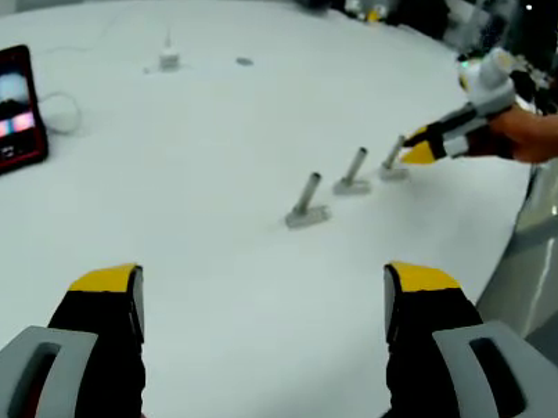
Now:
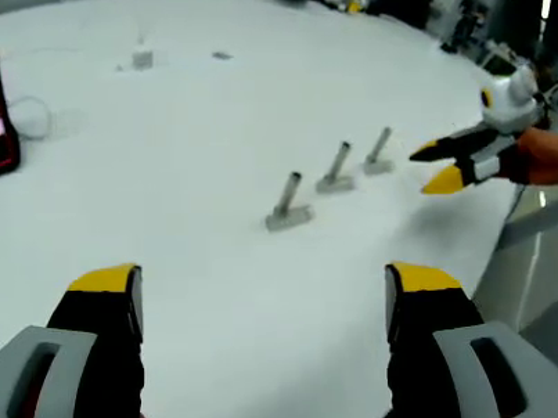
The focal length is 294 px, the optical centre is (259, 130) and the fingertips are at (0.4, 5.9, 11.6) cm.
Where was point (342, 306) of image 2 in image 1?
[353, 304]
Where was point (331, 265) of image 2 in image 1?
[345, 263]
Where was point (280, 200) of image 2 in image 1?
[299, 199]
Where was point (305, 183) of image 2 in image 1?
[323, 184]
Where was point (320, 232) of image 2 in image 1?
[335, 233]
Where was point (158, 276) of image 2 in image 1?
[169, 274]
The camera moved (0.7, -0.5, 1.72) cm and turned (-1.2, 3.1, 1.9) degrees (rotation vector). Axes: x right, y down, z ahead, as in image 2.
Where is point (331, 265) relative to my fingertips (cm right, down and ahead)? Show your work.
Match in image 1: (345, 263)
Lens distortion: too large to triangulate
Depth by eye ≈ 26.4 cm
Right of the camera ≈ 7.2 cm
Down from the camera ≈ 13.3 cm
Offset = (right, down, depth) − fingertips = (7.2, 13.3, 26.4) − (0.4, 5.9, 11.6) = (6.8, 7.4, 14.8) cm
Would the fingertips close on that exact spot? no
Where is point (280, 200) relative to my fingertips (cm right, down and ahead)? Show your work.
Match in image 1: (299, 199)
Lens distortion: small
Without the rotation = (299, 199) rotated by (1.2, -3.1, -1.9) degrees = (285, 191)
Disparity in y = 191 − 200 = -9 px, too small to triangulate
Depth by eye ≈ 29.3 cm
Right of the camera = (x − centre x) × depth / focal length = (280 − 259) × 29.3 / 294 = 2.1 cm
Down from the camera = (y − centre y) × depth / focal length = (200 − 130) × 29.3 / 294 = 7.0 cm
Offset = (right, down, depth) − fingertips = (2.1, 7.0, 29.3) − (0.4, 5.9, 11.6) = (1.7, 1.1, 17.7) cm
Would the fingertips close on that exact spot? no
